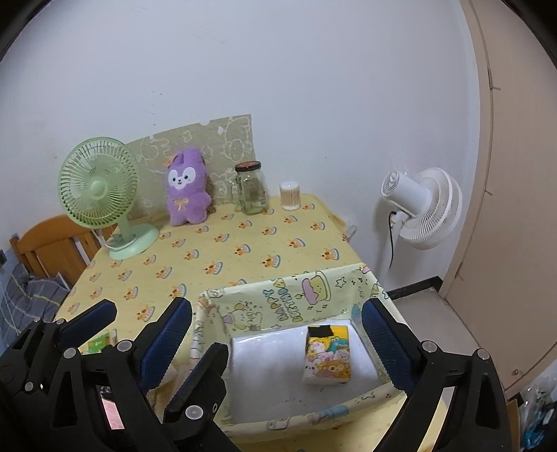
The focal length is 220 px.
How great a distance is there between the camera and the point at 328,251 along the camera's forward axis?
16.97 inches

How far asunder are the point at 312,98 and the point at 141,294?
2.253 ft

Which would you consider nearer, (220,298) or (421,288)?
(220,298)

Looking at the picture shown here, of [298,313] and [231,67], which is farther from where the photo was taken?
[231,67]

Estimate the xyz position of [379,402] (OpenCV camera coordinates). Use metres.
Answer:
(0.074, 0.125, 0.106)

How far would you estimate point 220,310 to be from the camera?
9.10 inches

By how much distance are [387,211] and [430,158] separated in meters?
0.31

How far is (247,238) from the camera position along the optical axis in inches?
19.94

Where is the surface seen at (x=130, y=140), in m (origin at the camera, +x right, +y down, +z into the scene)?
(-0.474, -0.286, 0.551)

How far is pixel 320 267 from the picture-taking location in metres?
0.39

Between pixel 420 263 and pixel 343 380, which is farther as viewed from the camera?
pixel 420 263

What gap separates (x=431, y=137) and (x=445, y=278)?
861 mm

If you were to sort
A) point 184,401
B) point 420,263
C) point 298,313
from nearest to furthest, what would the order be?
point 184,401 < point 298,313 < point 420,263

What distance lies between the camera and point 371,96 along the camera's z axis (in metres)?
0.60

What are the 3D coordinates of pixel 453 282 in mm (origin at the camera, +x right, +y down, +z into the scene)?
(1044, 315, 960)

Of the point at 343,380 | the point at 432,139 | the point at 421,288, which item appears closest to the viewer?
the point at 343,380

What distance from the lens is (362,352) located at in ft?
0.74

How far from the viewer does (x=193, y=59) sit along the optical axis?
1.567 feet

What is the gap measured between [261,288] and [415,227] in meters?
0.59

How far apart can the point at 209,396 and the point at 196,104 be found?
68.3 cm

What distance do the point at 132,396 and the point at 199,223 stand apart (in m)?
0.59

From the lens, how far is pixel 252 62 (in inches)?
20.18

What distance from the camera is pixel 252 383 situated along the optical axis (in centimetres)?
20.4
